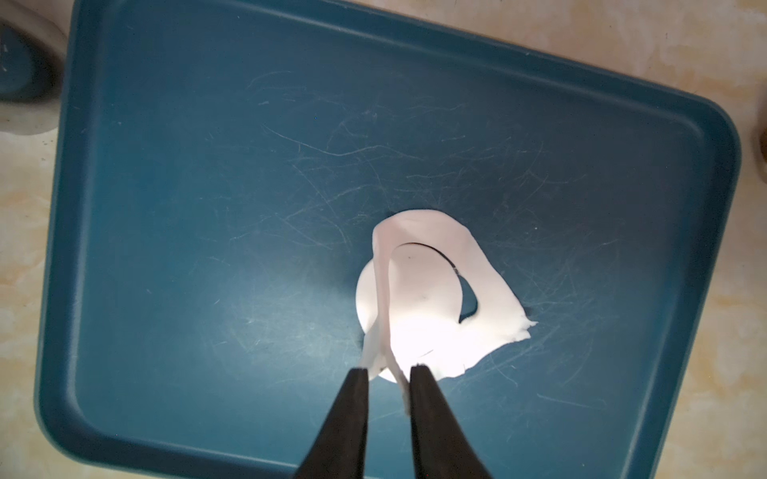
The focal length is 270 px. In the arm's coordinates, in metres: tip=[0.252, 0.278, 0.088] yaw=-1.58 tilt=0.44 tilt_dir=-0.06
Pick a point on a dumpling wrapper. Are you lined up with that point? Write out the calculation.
Dumpling wrapper: at (419, 298)
Where the gripper would land: (385, 324)
Offset right in the image ≈ 0.021 m
Offset up in the image ≈ 0.014 m
Image right, in the arm's axes = (cos(yaw), sin(yaw)) = (cos(-1.58), sin(-1.58)) = (-0.009, -1.000)
Image up, in the arm's axes = (-sin(yaw), cos(yaw)) = (1.000, -0.009)
Move = offset right * image right + offset up * image up = 0.021 * (-0.009, -1.000) + 0.014 * (1.000, -0.009) = (0.014, -0.021) m
Target = tip + move = (0.252, 0.278) + (0.014, -0.021) = (0.266, 0.257) m
Distance to move = sqrt(0.014^2 + (-0.021)^2) = 0.025 m
Lined up (within 0.02 m)? 0.025 >= 0.02, so no
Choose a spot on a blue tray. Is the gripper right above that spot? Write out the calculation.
Blue tray: at (208, 187)
Where the gripper would land: (385, 324)
Offset right in the image ≈ -0.103 m
Offset up in the image ≈ 0.075 m
Image right, in the arm's axes = (cos(yaw), sin(yaw)) = (cos(-1.58), sin(-1.58)) = (-0.009, -1.000)
Image up, in the arm's axes = (-sin(yaw), cos(yaw)) = (1.000, -0.009)
Move = offset right * image right + offset up * image up = -0.103 * (-0.009, -1.000) + 0.075 * (1.000, -0.009) = (0.076, 0.102) m
Target = tip + move = (0.252, 0.278) + (0.076, 0.102) = (0.328, 0.380) m
Distance to move = sqrt(0.076^2 + 0.102^2) = 0.127 m
Lined up (within 0.02 m)? 0.127 >= 0.02, so no
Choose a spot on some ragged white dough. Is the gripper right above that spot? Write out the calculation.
Ragged white dough: at (490, 298)
Where the gripper would land: (385, 324)
Offset right in the image ≈ 0.064 m
Offset up in the image ≈ 0.014 m
Image right, in the arm's axes = (cos(yaw), sin(yaw)) = (cos(-1.58), sin(-1.58)) = (-0.009, -1.000)
Image up, in the arm's axes = (-sin(yaw), cos(yaw)) = (1.000, -0.009)
Move = offset right * image right + offset up * image up = 0.064 * (-0.009, -1.000) + 0.014 * (1.000, -0.009) = (0.013, -0.064) m
Target = tip + move = (0.252, 0.278) + (0.013, -0.064) = (0.265, 0.214) m
Distance to move = sqrt(0.013^2 + (-0.064)^2) = 0.065 m
Lined up (within 0.02 m)? 0.065 >= 0.02, so no
